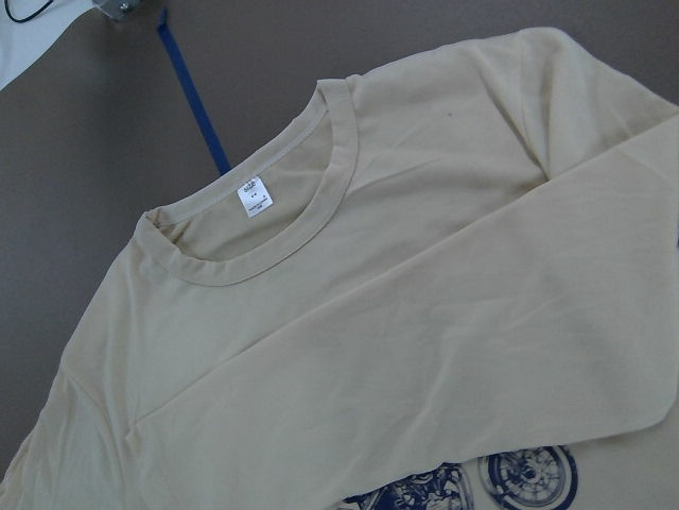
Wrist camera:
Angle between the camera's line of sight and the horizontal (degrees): 70
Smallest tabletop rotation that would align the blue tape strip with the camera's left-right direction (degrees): 66
